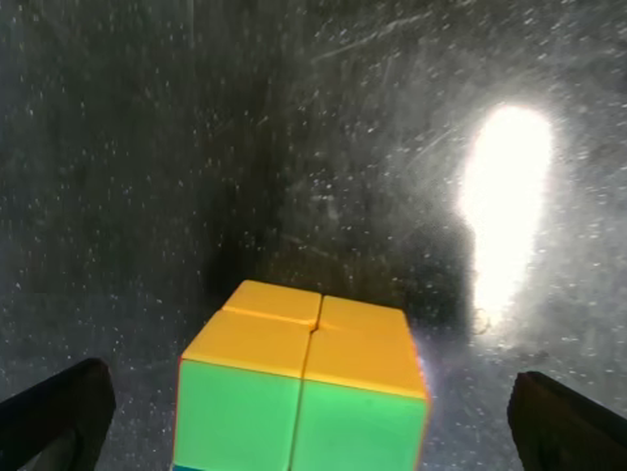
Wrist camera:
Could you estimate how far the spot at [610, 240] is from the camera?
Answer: 127 mm
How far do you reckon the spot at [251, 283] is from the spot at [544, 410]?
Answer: 86 mm
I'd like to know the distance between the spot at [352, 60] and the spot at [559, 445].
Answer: 107 mm
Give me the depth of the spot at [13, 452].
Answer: 67 mm
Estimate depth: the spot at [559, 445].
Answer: 80 mm
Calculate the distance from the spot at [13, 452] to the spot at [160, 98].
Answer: 99 mm
